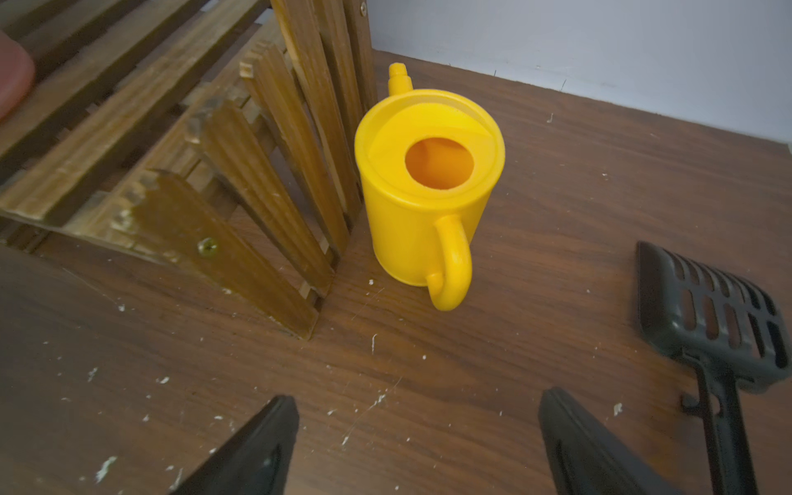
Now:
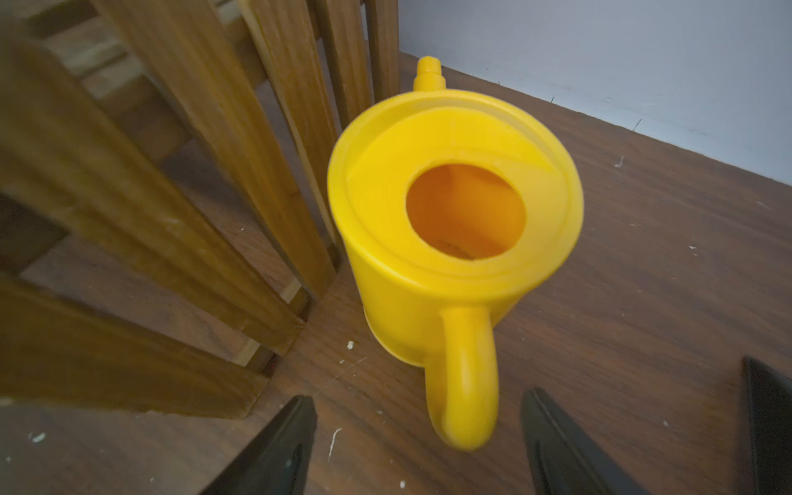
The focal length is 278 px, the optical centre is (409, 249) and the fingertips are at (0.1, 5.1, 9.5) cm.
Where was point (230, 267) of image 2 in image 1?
[299, 225]
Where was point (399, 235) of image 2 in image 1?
[404, 181]
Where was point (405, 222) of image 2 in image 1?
[407, 174]
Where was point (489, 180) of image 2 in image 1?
[450, 145]
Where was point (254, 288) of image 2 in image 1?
[309, 242]
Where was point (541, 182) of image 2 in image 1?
[480, 141]
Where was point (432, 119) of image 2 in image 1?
[411, 112]
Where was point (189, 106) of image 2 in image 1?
[281, 127]
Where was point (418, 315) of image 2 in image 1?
[420, 229]
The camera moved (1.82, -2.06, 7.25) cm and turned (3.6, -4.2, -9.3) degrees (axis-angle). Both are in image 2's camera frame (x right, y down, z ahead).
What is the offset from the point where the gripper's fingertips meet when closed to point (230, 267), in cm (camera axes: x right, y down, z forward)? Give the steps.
Same point in image 1: (299, 225)
Lens distortion: small
Corrected for the turn = (299, 225) rotated by (-3.6, 4.2, 9.3) degrees = (326, 228)
Shift in x = 326 − 230 = 96 px
Pixels from centre = 326 − 409 = -83 px
Depth = (focal length × move right − pixels from centre × move ahead) / shift = (278 × 1.82 − (-83) × 7.25) / 96 = (505.96 − (-601.75)) / 96 = 1107.71 / 96 = 11.5 cm
Right of the camera = (x − centre x) × depth / focal length = (230 − 409) × 11.5 / 278 = -7.4 cm
Down from the camera = (y − centre y) × depth / focal length = (267 − 249) × 11.5 / 278 = 0.7 cm
From the fingertips = (right, down, depth) − fingertips = (-7.4, 0.7, 11.5) − (0.1, 5.1, 9.5) = (-7.5, -4.4, 2.0) cm
Between the fingers? no
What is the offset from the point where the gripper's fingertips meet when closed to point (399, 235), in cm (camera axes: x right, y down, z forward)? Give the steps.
Same point in image 1: (404, 181)
Lens distortion: small
Corrected for the turn = (404, 181) rotated by (-3.6, 4.2, 9.3) degrees = (434, 201)
Shift in x = 434 − 399 = 35 px
Pixels from centre = 434 − 409 = 25 px
Depth = (focal length × move right − pixels from centre × move ahead) / shift = (278 × 1.82 − 25 × 7.25) / 35 = (505.96 − 181.25) / 35 = 324.71 / 35 = 9.3 cm
Right of the camera = (x − centre x) × depth / focal length = (399 − 409) × 9.3 / 278 = -0.3 cm
Down from the camera = (y − centre y) × depth / focal length = (235 − 249) × 9.3 / 278 = -0.5 cm
From the fingertips = (right, down, depth) − fingertips = (-0.3, -0.5, 9.3) − (0.1, 5.1, 9.5) = (-0.4, -5.6, -0.2) cm
Between the fingers? no
